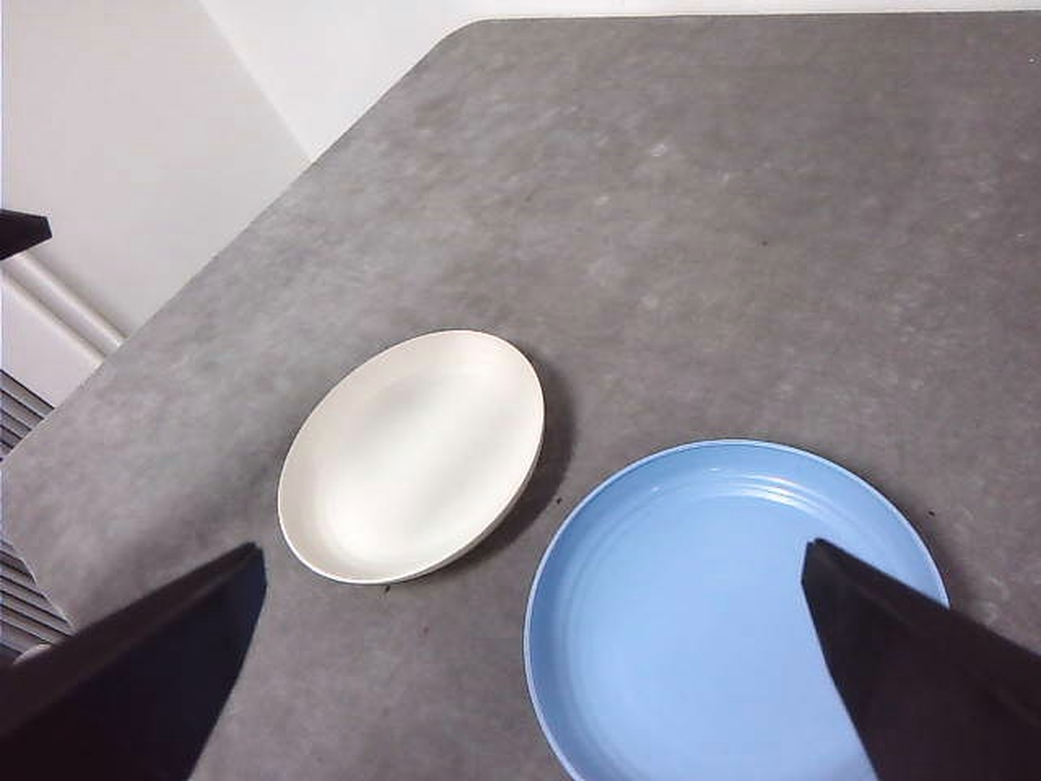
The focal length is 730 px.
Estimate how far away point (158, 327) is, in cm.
75.5
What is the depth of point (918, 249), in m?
0.47
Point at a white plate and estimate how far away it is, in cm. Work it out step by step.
Pixel: (415, 458)
Edge pixels: (299, 560), (526, 358)
Span in the image = sqrt((526 - 299)^2 + (560 - 358)^2) = 304 px
True span ≈ 19.9 cm
Distance = focal length * true span / span in the image = 730 * 19.9 / 304 = 47.8 cm
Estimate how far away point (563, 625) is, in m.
0.39
